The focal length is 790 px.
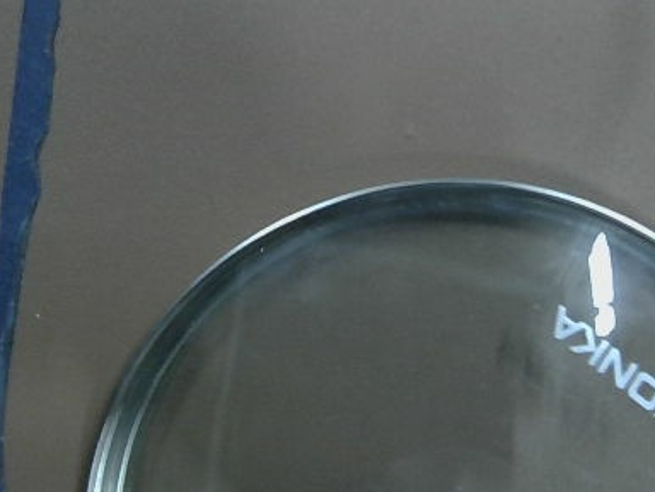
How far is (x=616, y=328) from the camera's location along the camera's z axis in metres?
0.180

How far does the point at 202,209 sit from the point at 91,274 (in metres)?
0.032

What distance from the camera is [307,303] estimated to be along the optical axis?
0.625 ft

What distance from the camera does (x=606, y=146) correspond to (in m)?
0.179

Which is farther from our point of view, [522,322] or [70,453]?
[70,453]

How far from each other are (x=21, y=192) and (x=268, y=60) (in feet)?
0.225

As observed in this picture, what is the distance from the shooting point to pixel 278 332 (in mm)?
192

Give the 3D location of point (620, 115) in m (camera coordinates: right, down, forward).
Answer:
(0.068, -0.030, 0.178)

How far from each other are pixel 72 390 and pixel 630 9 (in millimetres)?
161

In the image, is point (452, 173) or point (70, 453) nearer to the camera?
point (452, 173)

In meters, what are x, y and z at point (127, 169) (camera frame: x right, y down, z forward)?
(-0.048, -0.018, 0.195)

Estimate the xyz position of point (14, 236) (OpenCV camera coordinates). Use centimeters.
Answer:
(-7.6, -0.2, 20.1)

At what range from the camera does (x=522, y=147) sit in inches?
7.13

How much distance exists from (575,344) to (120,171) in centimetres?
11.6

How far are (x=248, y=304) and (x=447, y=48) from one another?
0.252ft

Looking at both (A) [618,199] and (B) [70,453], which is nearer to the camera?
(A) [618,199]

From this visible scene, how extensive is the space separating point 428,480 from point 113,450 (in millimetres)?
77

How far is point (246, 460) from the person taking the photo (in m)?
0.196

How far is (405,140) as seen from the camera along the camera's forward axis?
0.185 m

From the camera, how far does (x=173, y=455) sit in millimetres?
199

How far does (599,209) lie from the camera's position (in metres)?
0.179
